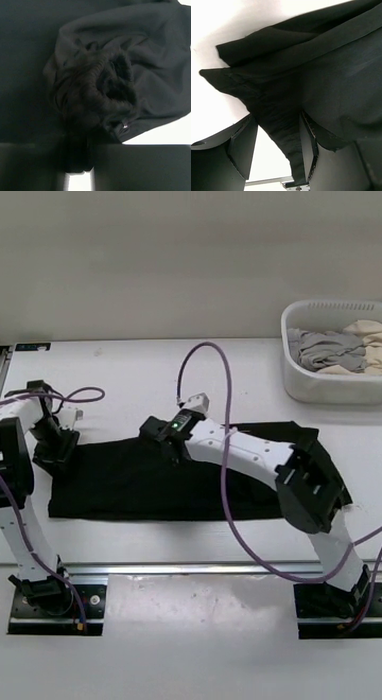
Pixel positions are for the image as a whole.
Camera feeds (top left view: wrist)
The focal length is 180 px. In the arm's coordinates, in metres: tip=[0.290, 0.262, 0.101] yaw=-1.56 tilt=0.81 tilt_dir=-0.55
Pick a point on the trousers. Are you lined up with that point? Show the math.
Trousers: pixel (93, 87)
Spot straight below the gripper: (51, 95)
Error right in the image ~ -0.001 m
Error up in the image ~ 0.026 m
Image right, in the arm's axes = (cos(yaw), sin(yaw)) = (cos(-1.56), sin(-1.56)) = (0.011, -1.000)
Image up, in the arm's axes = (-sin(yaw), cos(yaw)) = (1.000, 0.011)
Move = error right * image right + error up * image up = -0.001 * (0.011, -1.000) + 0.026 * (1.000, 0.011) = (0.026, 0.001) m
Goal = tip + move = (0.290, 0.262) + (0.026, 0.001) = (0.316, 0.263) m
Length of the move = sqrt(0.026**2 + 0.001**2) = 0.026 m
Lined up (within 0.02 m)? 0.026 >= 0.02, so no
